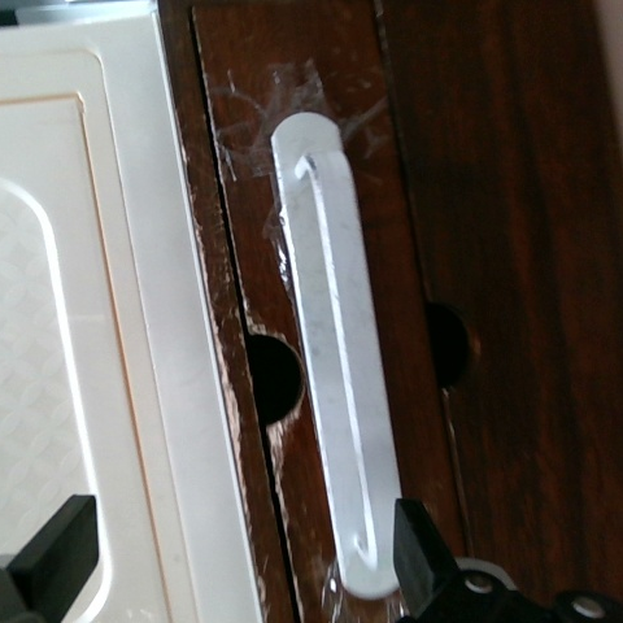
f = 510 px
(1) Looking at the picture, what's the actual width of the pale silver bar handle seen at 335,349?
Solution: The pale silver bar handle seen at 335,349: about 3.1 cm.
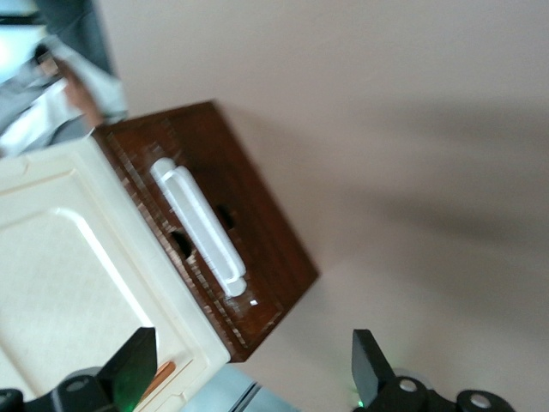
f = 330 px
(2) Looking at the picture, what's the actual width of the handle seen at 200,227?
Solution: The handle seen at 200,227: about 4.4 cm.
